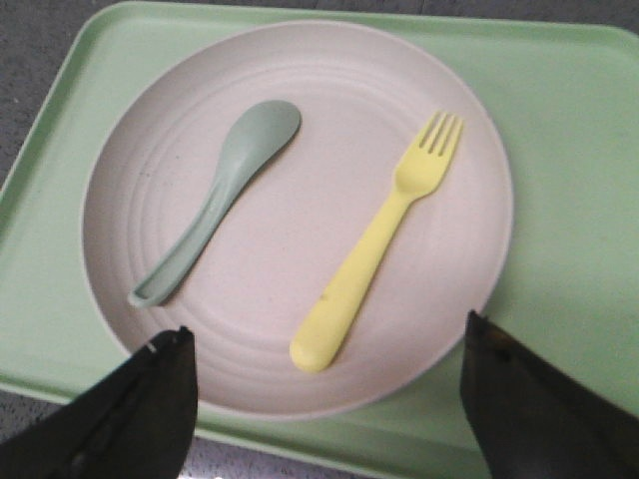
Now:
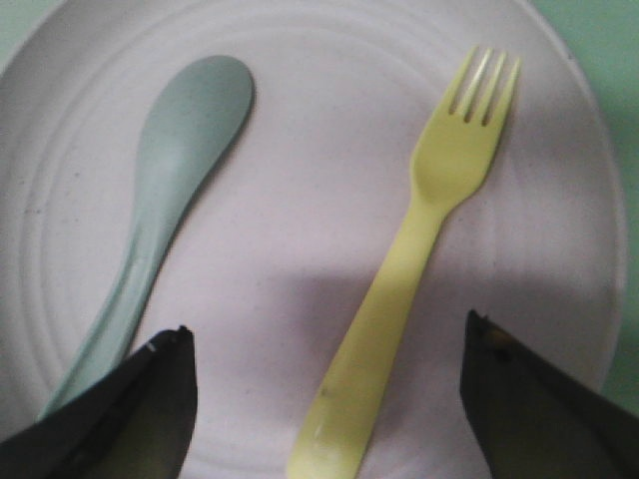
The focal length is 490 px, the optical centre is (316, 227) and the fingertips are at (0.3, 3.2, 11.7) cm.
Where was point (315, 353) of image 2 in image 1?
[317, 280]
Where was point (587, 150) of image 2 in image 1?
[497, 175]
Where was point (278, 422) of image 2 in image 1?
[288, 321]
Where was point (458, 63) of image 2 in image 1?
[427, 119]
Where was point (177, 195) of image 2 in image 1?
[242, 174]
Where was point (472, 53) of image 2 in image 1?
[435, 114]
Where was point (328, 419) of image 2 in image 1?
[323, 315]
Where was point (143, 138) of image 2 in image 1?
[225, 141]
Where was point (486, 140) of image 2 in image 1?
[440, 164]
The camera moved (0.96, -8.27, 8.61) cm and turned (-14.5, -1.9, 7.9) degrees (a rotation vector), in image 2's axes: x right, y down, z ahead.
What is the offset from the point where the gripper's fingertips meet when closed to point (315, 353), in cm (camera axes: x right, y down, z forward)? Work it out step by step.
Same point in image 1: (317, 280)
Lens distortion: small
Corrected for the turn = (317, 280) rotated by (14.5, 1.9, -7.9) degrees = (332, 154)
Disparity in y = 154 - 353 = -199 px
Pixels from centre = 154 - 227 = -73 px
Depth = (focal length · move down - pixels from centre · move ahead) / disparity = (490 · (-8.27) - (-73) · 8.61) / (-199) = (-4052.3 - (-628.53)) / (-199) = -3423.77 / (-199) = 17.2 cm
Right of the camera = (x - centre x) · depth / focal length = (315 - 316) · 17.2 / 490 = 0.0 cm
Down from the camera = (y - centre y) · depth / focal length = (353 - 227) · 17.2 / 490 = 4.4 cm
From the fingertips = (right, down, depth) - fingertips = (0.0, 4.4, 17.2) - (0.3, 3.2, 11.7) = (-0.3, 1.2, 5.5) cm
Would the fingertips close on that exact spot? no
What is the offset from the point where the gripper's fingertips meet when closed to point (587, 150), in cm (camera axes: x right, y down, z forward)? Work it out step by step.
Same point in image 1: (497, 175)
Lens distortion: small
Corrected for the turn = (497, 175) rotated by (14.5, 1.9, -7.9) degrees = (510, 13)
Disparity in y = 13 - 150 = -137 px
Pixels from centre = 13 - 227 = -214 px
Depth = (focal length · move down - pixels from centre · move ahead) / disparity = (490 · (-8.27) - (-214) · 8.61) / (-137) = (-4052.3 - (-1842.54)) / (-137) = -2209.76 / (-137) = 16.1 cm
Right of the camera = (x - centre x) · depth / focal length = (587 - 316) · 16.1 / 490 = 8.9 cm
Down from the camera = (y - centre y) · depth / focal length = (150 - 227) · 16.1 / 490 = -2.5 cm
From the fingertips = (right, down, depth) - fingertips = (8.9, -2.5, 16.1) - (0.3, 3.2, 11.7) = (8.6, -5.7, 4.4) cm
Would the fingertips close on that exact spot? no
